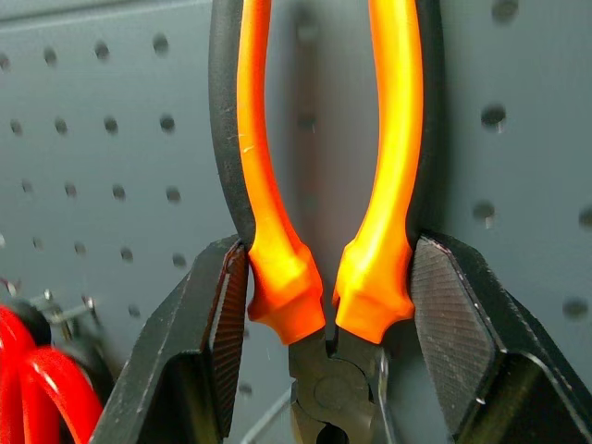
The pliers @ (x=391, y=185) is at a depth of 0.081 metres.
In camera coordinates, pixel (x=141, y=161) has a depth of 0.136 metres.
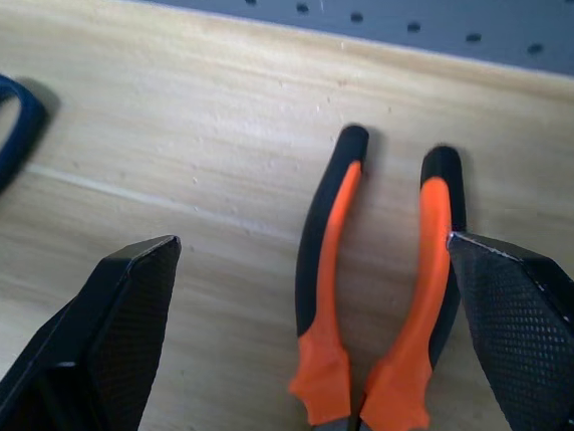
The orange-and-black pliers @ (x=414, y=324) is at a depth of 0.128 metres.
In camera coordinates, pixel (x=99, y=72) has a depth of 0.192 metres.
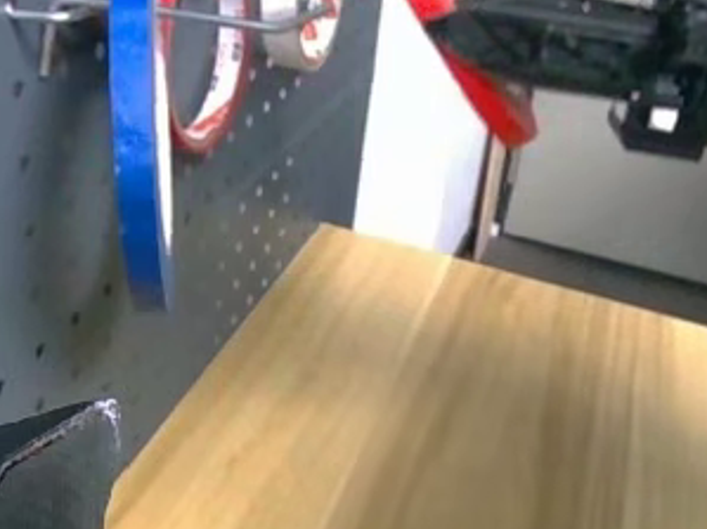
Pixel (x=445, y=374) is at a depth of 0.539 metres.
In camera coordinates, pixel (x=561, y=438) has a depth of 0.500 metres.
